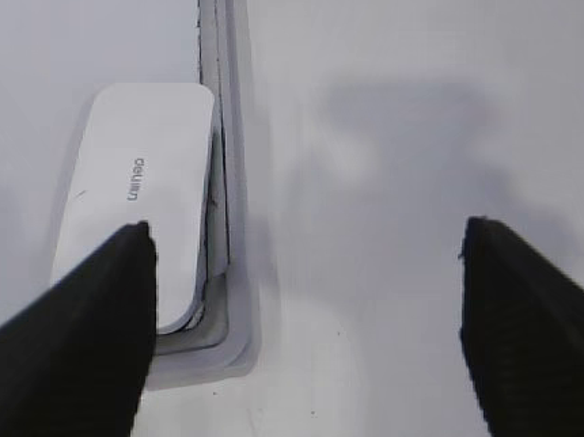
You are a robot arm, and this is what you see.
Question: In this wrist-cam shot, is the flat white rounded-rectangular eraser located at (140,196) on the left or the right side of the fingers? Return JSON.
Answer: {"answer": "left"}

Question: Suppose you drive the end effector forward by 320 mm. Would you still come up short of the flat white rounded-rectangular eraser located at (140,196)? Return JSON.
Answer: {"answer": false}

